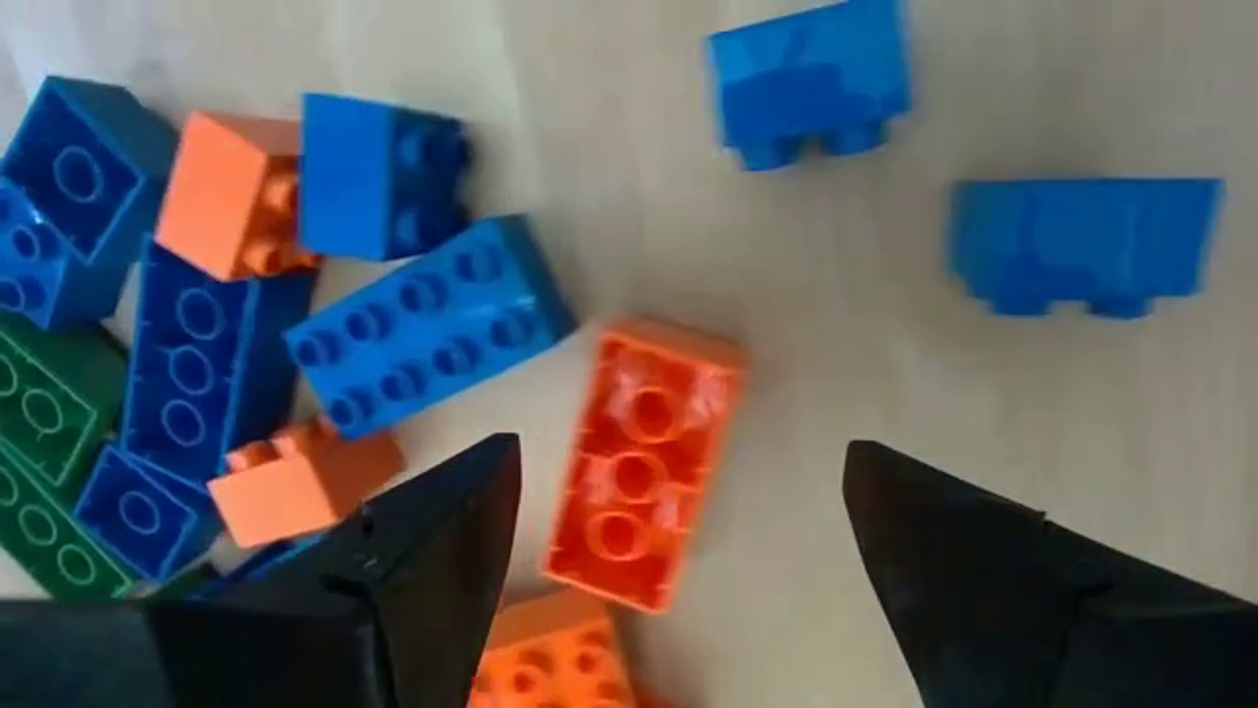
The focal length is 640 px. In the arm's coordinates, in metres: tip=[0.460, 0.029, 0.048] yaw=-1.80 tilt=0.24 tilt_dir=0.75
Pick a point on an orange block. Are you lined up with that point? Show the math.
Orange block: pixel (303, 474)
Going straight down, the gripper lands at: (708, 420)
Error right in the image ≈ -0.097 m
Error up in the image ≈ -0.017 m
Image right, in the arm's axes = (cos(yaw), sin(yaw)) = (cos(-1.80), sin(-1.80)) = (-0.227, -0.974)
Image up, in the arm's axes = (-sin(yaw), cos(yaw)) = (0.974, -0.227)
Move = error right × image right + error up × image up = -0.097 × (-0.227, -0.974) + (-0.017) × (0.974, -0.227) = (0.005, 0.098) m
Target = tip + move = (0.460, 0.029) + (0.005, 0.098) = (0.465, 0.127) m
Distance to move = √(0.005² + 0.098²) = 0.098 m
Lined up (within 0.02 m)? 0.098 ≥ 0.02, so no
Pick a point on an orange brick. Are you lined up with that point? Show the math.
Orange brick: pixel (553, 661)
Going straight down, the gripper lands at: (708, 420)
Error right in the image ≈ -0.039 m
Error up in the image ≈ -0.067 m
Image right, in the arm's axes = (cos(yaw), sin(yaw)) = (cos(-1.80), sin(-1.80)) = (-0.227, -0.974)
Image up, in the arm's axes = (-sin(yaw), cos(yaw)) = (0.974, -0.227)
Move = error right × image right + error up × image up = -0.039 × (-0.227, -0.974) + (-0.067) × (0.974, -0.227) = (-0.056, 0.053) m
Target = tip + move = (0.460, 0.029) + (-0.056, 0.053) = (0.404, 0.082) m
Distance to move = √((-0.056)² + 0.053²) = 0.077 m
Lined up (within 0.02 m)? 0.077 ≥ 0.02, so no
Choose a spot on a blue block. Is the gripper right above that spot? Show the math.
Blue block: pixel (464, 311)
Going straight down, the gripper lands at: (708, 420)
Error right in the image ≈ -0.055 m
Error up in the image ≈ 0.022 m
Image right, in the arm's axes = (cos(yaw), sin(yaw)) = (cos(-1.80), sin(-1.80)) = (-0.227, -0.974)
Image up, in the arm's axes = (-sin(yaw), cos(yaw)) = (0.974, -0.227)
Move = error right × image right + error up × image up = -0.055 × (-0.227, -0.974) + 0.022 × (0.974, -0.227) = (0.034, 0.049) m
Target = tip + move = (0.460, 0.029) + (0.034, 0.049) = (0.494, 0.078) m
Distance to move = √(0.034² + 0.049²) = 0.060 m
Lined up (within 0.02 m)? 0.060 ≥ 0.02, so no
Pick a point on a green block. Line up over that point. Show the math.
Green block: pixel (63, 366)
Going straight down, the gripper lands at: (708, 420)
Error right in the image ≈ -0.178 m
Error up in the image ≈ 0.004 m
Image right, in the arm's axes = (cos(yaw), sin(yaw)) = (cos(-1.80), sin(-1.80)) = (-0.227, -0.974)
Image up, in the arm's axes = (-sin(yaw), cos(yaw)) = (0.974, -0.227)
Move = error right × image right + error up × image up = -0.178 × (-0.227, -0.974) + 0.004 × (0.974, -0.227) = (0.044, 0.172) m
Target = tip + move = (0.460, 0.029) + (0.044, 0.172) = (0.504, 0.201) m
Distance to move = √(0.044² + 0.172²) = 0.178 m
Lined up before moving (within 0.02 m)? 0.178 ≥ 0.02, so no
